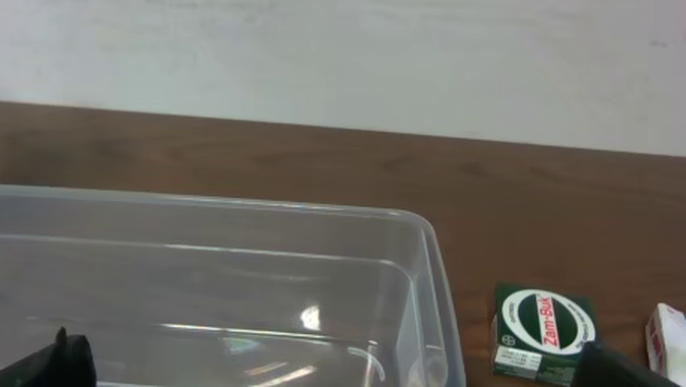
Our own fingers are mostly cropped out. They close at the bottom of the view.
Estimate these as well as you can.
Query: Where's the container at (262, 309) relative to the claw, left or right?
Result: Left
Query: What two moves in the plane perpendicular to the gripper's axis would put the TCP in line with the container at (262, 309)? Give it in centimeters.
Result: Left by 4.5 centimeters / down by 12.0 centimeters
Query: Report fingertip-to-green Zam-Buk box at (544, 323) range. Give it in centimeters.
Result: 24.9 centimeters
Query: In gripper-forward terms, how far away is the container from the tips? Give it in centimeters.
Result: 18.0 centimeters
